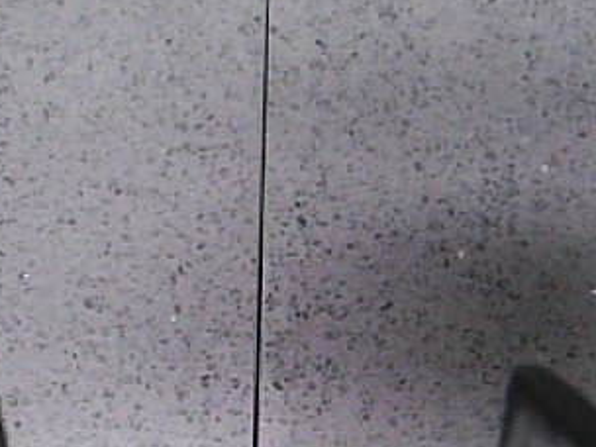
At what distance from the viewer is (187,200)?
0.328 metres

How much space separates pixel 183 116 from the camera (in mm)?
332

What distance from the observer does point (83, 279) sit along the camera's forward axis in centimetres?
32.3

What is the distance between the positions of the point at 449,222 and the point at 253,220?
0.066 meters

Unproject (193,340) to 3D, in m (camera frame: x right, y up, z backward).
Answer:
(-0.035, -0.039, -0.321)

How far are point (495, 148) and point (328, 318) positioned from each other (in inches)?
3.21

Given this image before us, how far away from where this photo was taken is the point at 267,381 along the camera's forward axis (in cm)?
32.0

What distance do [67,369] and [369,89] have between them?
140mm

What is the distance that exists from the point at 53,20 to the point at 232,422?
0.501 ft

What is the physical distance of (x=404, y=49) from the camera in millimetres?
337

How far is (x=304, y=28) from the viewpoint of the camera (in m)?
0.338

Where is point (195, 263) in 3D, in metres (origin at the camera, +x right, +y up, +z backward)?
(-0.035, -0.014, -0.325)

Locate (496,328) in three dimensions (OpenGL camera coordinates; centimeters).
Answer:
(6.5, -3.4, -32.4)

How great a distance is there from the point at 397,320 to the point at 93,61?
13.8 centimetres

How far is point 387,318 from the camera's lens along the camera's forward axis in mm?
324

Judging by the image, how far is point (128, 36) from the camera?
0.336 meters

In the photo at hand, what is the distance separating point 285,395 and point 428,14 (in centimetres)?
14.0

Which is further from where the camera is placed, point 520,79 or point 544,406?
point 520,79

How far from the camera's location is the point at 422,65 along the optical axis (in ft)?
1.105
